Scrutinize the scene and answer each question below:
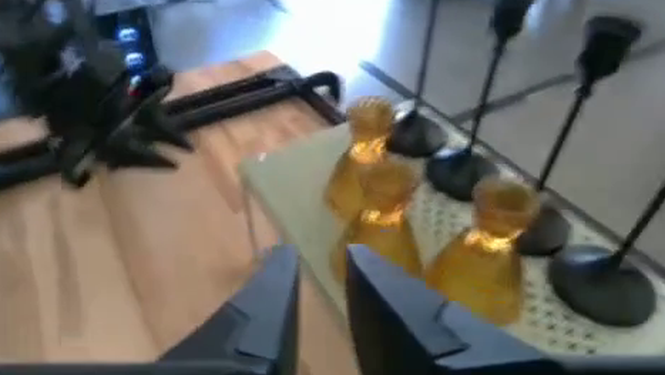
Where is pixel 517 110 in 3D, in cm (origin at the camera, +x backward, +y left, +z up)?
(-231.3, -87.1, 36.6)

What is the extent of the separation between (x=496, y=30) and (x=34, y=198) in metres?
0.585

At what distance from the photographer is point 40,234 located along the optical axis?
1.773 feet

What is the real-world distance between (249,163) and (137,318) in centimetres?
20.3

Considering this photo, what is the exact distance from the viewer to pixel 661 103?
237.2 cm

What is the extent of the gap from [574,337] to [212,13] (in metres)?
3.317

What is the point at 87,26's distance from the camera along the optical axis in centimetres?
46.1

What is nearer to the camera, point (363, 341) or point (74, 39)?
point (363, 341)

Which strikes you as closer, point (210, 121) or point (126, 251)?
point (126, 251)

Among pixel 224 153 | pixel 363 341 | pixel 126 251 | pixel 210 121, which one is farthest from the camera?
pixel 210 121

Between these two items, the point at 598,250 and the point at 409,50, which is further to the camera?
the point at 409,50

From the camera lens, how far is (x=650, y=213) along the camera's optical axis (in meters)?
0.307

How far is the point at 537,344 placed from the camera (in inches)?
12.35

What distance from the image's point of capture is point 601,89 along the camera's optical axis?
8.101 ft

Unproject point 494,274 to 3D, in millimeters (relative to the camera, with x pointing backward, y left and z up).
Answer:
(-309, -103, -56)

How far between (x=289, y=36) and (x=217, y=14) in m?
0.639

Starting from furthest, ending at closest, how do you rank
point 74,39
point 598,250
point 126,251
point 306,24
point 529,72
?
point 306,24 → point 529,72 → point 126,251 → point 74,39 → point 598,250

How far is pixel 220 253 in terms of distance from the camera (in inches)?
20.96

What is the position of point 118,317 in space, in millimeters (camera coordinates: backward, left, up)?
(-463, 225, -136)

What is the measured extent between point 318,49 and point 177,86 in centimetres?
209.4

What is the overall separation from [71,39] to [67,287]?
0.268m

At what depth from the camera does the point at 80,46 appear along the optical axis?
17.75 inches

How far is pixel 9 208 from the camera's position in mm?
570
